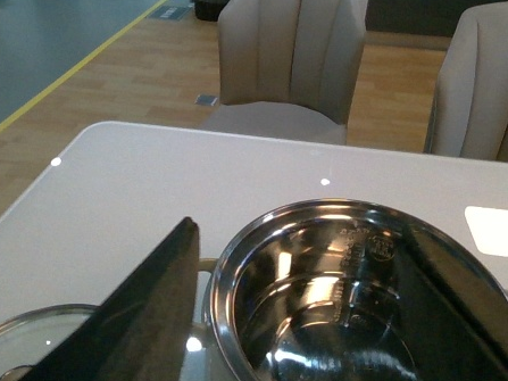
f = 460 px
**Question:** Which direction and how far sideways to align the fingertips with the pot at (335, 316), in millimeters? A rough figure will do.
**Answer:** 71 millimeters to the right

**Question:** Along the line the hand is pointing, how far ahead of the fingertips does the pot at (335, 316) lie, in millimeters? A rough figure will do.
**Answer:** 220 millimeters

